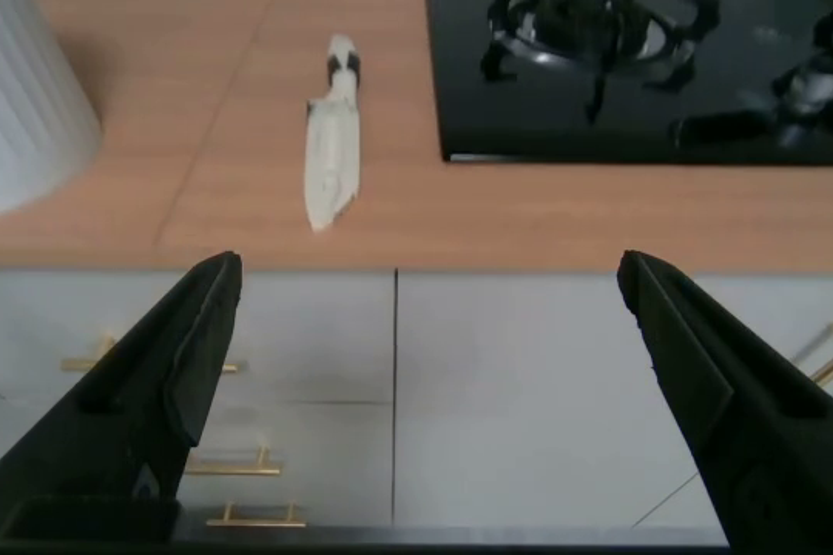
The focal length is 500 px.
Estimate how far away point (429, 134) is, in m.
0.423
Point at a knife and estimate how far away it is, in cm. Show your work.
Pixel: (332, 137)
Opposite edges: (307, 132), (360, 132)
Size in the image = 360 - 307 = 53 px
Real size ≈ 4.2 cm
Depth = focal length * real size / size in the image = 500 * 4.2 / 53 = 39.6 cm
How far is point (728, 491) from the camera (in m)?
0.087
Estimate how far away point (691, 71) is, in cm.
49.0
